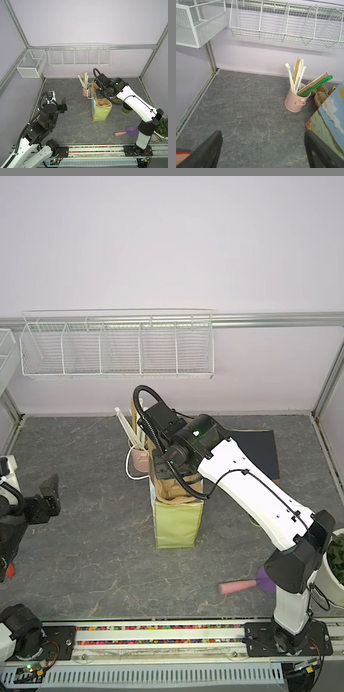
The pink bucket near (294, 101) — how far ahead of the fingertips along the approach axis in cm? Answer: approx. 29.5 centimeters
Tell me the sideways distance I'd have to cover to line up with the pink bucket near (294, 101). Report lengths in cm. Answer: 16.1 centimeters right
